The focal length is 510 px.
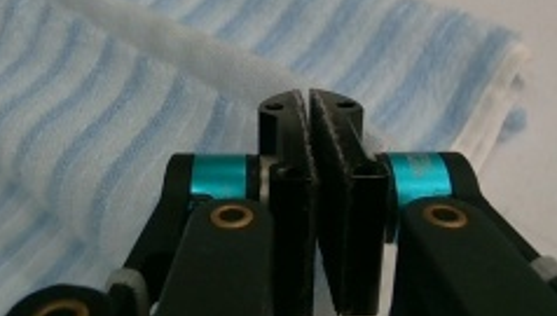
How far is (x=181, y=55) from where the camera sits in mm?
164

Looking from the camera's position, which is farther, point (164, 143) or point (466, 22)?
point (466, 22)

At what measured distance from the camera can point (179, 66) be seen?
164 millimetres

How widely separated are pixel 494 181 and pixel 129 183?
11.4 cm

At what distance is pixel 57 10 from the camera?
7.32 inches

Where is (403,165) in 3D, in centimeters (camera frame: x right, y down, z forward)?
(2.0, 0.1, 8.2)

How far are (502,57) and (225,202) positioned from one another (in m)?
0.143

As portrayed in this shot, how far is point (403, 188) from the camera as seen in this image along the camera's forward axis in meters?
0.080

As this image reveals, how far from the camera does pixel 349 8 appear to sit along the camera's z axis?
20.2 cm

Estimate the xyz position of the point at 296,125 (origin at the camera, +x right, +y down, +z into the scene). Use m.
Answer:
(0.003, -0.006, 0.094)

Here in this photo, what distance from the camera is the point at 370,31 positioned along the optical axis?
0.197 meters

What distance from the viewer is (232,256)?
61 millimetres

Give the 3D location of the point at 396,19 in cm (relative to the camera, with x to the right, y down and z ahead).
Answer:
(4.5, -5.3, 19.5)

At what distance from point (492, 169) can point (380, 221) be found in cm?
10.6

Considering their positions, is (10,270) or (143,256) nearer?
(143,256)

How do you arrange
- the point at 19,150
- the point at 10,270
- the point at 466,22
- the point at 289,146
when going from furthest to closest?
1. the point at 466,22
2. the point at 19,150
3. the point at 10,270
4. the point at 289,146

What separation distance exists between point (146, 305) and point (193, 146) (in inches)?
3.60

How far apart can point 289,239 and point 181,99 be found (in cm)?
9.2

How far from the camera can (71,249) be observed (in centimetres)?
13.6

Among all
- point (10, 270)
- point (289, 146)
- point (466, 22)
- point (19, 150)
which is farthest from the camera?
point (466, 22)

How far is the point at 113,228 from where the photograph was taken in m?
0.137

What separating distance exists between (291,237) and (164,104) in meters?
0.094

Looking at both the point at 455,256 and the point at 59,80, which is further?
the point at 59,80
